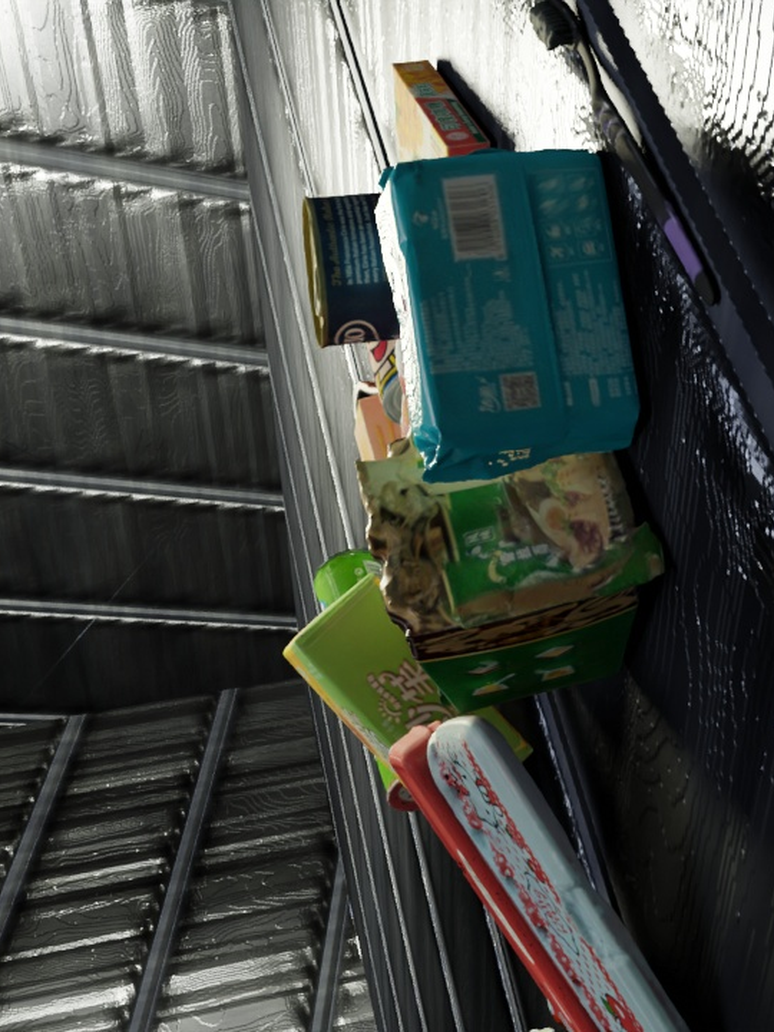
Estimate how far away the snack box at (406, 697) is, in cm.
92.1
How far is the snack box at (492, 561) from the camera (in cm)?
59.5
